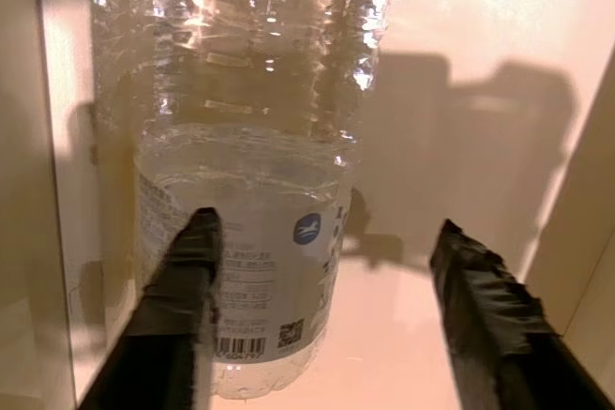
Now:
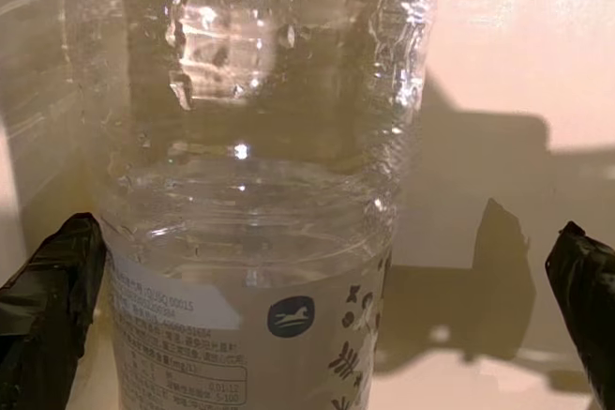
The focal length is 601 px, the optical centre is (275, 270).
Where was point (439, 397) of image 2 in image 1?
[396, 310]
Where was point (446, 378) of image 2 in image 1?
[402, 293]
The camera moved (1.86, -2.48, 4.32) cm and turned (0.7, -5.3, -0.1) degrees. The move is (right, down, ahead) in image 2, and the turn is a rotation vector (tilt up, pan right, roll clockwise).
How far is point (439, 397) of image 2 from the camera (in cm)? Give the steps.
Match in image 1: (396, 310)
Lens distortion: small
Corrected for the turn = (396, 310) rotated by (-0.7, 5.3, 0.1) degrees = (455, 319)
Parallax in y = 319 − 397 = -78 px
Pixels from centre = 319 − 270 = 49 px
Depth = (focal length × move down − pixels from centre × move ahead) / parallax = (601 × (-2.48) − 49 × 4.32) / (-78) = (-1490.48 − 211.68) / (-78) = -1702.16 / (-78) = 21.8 cm
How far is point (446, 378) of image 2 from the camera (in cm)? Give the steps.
Match in image 1: (402, 293)
Lens distortion: small
Corrected for the turn = (402, 293) rotated by (-0.7, 5.3, 0.1) degrees = (461, 301)
Parallax in y = 301 − 378 = -77 px
Pixels from centre = 301 − 270 = 31 px
Depth = (focal length × move down − pixels from centre × move ahead) / parallax = (601 × (-2.48) − 31 × 4.32) / (-77) = (-1490.48 − 133.92) / (-77) = -1624.4 / (-77) = 21.1 cm
